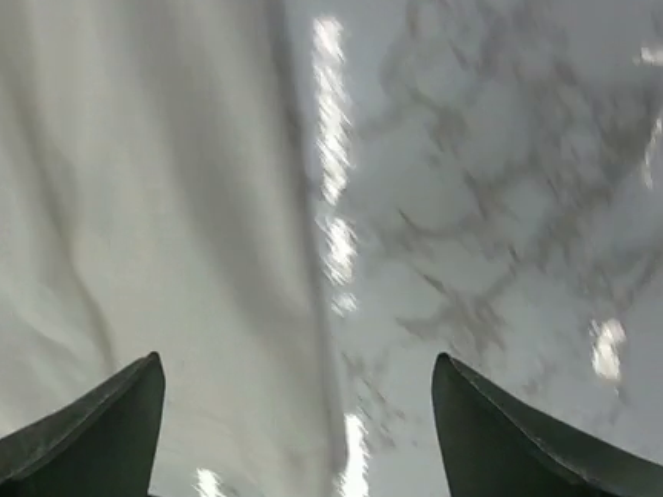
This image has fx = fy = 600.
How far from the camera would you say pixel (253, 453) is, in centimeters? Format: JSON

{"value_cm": 24.8}

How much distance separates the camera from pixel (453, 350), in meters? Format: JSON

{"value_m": 0.199}

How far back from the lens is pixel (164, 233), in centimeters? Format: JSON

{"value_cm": 22.3}

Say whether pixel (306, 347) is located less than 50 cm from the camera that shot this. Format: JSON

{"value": true}

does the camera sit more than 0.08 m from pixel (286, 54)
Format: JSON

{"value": true}

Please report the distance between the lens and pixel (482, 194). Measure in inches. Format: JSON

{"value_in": 7.0}

